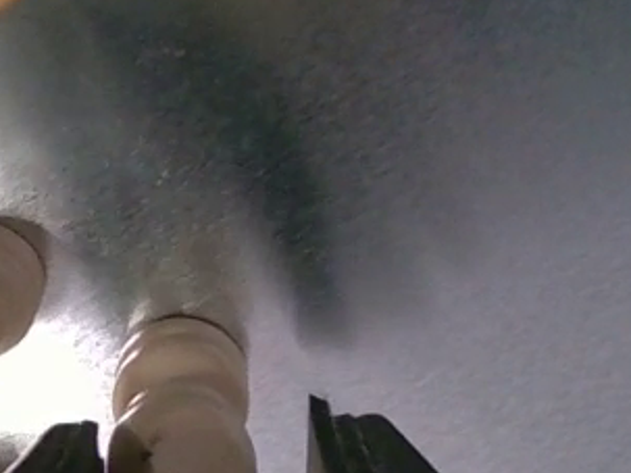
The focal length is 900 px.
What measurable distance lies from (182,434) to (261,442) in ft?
0.09

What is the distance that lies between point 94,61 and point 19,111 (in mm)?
11

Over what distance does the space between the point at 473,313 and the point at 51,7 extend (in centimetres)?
6.0

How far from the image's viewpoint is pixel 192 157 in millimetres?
100

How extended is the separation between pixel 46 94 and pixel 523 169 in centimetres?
5.4

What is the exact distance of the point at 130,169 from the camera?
0.10 meters

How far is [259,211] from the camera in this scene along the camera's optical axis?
103 mm

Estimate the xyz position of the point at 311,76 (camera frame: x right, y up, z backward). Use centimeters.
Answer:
(-0.1, 1.7, -9.7)

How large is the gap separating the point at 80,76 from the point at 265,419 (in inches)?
1.93

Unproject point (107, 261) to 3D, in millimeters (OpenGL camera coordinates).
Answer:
(-25, -3, -105)

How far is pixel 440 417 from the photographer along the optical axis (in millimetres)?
116

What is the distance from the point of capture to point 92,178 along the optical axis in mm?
100

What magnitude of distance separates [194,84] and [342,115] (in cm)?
1.7

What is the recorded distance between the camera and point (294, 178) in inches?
4.00

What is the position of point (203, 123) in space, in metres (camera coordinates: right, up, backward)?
(-0.013, 0.013, -0.098)

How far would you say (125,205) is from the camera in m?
0.10

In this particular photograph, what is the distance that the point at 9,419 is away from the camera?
11.3 centimetres

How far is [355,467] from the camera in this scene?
84mm
